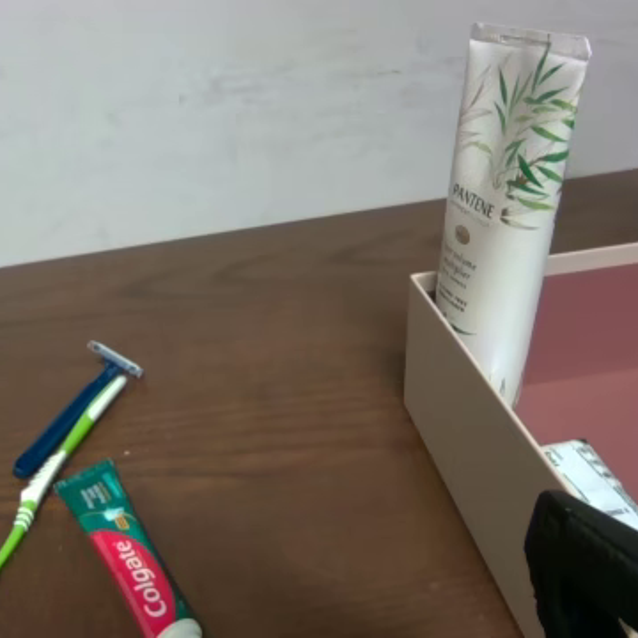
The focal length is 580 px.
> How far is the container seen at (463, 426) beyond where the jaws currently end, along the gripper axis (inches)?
The container seen at (463, 426): 6.0 inches.
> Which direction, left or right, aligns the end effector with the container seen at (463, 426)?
Pretty sure it's right.
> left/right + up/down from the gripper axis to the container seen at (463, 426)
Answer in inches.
To center the container seen at (463, 426) on the tool axis, the gripper moves 4.2 inches to the right and 3.6 inches down.
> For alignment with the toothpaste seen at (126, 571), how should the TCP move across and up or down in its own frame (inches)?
It's 2.0 inches to the left and 5.7 inches down.
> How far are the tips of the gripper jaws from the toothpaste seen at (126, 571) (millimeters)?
About 191 millimeters from the toothpaste seen at (126, 571).
